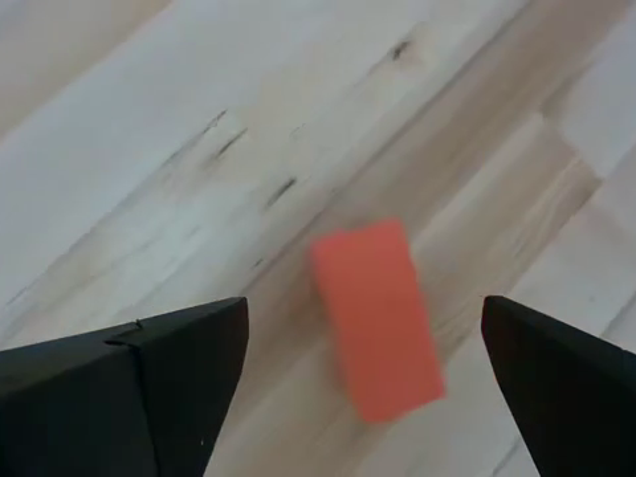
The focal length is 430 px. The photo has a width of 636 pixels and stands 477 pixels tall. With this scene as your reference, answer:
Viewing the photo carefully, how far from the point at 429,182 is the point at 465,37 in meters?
0.06

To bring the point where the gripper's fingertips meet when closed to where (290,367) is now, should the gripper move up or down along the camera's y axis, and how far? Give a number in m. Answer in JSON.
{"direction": "down", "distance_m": 0.028}

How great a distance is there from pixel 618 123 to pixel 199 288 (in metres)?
0.19

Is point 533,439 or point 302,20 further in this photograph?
point 302,20

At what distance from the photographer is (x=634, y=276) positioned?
0.18 m

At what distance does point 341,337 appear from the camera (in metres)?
0.13

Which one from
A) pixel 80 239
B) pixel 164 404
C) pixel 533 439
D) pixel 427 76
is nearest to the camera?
pixel 164 404

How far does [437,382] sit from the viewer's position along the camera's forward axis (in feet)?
0.45

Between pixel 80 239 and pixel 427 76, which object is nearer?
pixel 80 239

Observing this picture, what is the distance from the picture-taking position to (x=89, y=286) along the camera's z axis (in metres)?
0.15

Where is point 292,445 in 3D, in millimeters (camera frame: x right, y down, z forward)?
(-9, 76, 156)

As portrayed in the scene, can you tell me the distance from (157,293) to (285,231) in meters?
0.05

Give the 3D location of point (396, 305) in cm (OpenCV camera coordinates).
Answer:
(2.5, 2.1, 13.6)

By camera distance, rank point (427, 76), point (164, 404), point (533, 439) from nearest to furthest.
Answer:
point (164, 404), point (533, 439), point (427, 76)

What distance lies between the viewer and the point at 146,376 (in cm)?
6.4

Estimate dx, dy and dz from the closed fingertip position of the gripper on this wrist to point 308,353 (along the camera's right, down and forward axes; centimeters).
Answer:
(-1.6, 2.3, 5.1)

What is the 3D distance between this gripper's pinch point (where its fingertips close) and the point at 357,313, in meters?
0.03

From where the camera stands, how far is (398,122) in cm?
17.1

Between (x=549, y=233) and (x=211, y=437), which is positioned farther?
(x=549, y=233)

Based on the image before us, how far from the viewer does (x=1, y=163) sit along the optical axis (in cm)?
15.0

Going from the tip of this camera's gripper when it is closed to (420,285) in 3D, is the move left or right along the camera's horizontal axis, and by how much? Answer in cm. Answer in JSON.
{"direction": "right", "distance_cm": 2.8}

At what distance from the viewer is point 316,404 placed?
0.520 ft

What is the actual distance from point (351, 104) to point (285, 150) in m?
0.03

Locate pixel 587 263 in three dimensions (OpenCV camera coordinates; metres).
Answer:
(0.115, 0.010, 0.178)

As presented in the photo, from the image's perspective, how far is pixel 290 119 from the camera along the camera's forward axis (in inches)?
6.52

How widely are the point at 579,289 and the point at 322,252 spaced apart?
0.387 feet

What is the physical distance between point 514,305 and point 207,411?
0.231 feet
